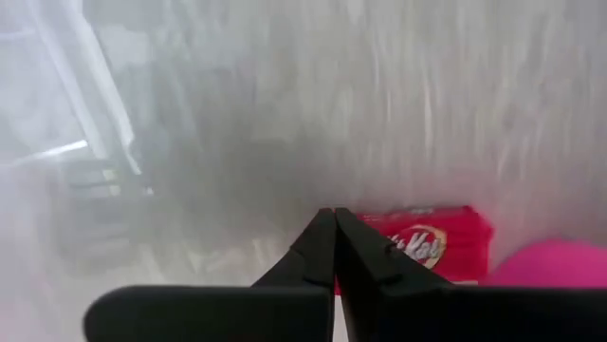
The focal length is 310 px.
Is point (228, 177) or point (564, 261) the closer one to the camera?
point (228, 177)

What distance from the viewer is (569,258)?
0.142 m

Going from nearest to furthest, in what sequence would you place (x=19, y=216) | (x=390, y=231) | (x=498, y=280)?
(x=19, y=216) → (x=390, y=231) → (x=498, y=280)

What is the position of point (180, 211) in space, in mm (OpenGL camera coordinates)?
(-43, -13, -105)

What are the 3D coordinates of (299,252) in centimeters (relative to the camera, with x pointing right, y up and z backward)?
(-0.2, -1.8, -7.2)

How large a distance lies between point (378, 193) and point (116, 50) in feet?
0.343

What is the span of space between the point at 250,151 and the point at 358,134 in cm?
4.2

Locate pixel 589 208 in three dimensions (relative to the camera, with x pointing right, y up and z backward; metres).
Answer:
(0.159, -0.019, -0.171)

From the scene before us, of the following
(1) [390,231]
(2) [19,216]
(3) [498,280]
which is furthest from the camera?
(3) [498,280]

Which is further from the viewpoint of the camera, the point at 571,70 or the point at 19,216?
the point at 571,70

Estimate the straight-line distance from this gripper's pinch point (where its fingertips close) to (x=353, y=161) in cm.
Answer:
2.8

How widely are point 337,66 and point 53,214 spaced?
4.13 inches

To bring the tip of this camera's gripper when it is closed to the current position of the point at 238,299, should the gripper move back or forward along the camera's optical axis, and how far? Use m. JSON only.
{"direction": "back", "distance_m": 0.075}

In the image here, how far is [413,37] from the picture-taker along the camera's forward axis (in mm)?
120

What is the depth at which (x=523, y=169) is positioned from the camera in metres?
0.150

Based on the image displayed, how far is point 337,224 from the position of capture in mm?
91

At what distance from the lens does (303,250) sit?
0.073 m

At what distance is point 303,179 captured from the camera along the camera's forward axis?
117 millimetres

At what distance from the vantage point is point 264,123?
108mm

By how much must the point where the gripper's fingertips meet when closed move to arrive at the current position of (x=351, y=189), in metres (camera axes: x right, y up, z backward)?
(0.008, 0.013, -0.014)

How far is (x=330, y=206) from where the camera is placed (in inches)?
4.80

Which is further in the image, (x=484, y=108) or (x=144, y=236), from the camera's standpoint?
(x=484, y=108)

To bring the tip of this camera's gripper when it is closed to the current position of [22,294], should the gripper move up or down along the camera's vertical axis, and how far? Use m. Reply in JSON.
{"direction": "down", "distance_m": 0.018}

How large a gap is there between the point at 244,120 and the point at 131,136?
0.036m

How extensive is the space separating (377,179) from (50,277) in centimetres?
11.8

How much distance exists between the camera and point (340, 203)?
0.123 meters

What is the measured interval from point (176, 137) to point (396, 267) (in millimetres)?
78
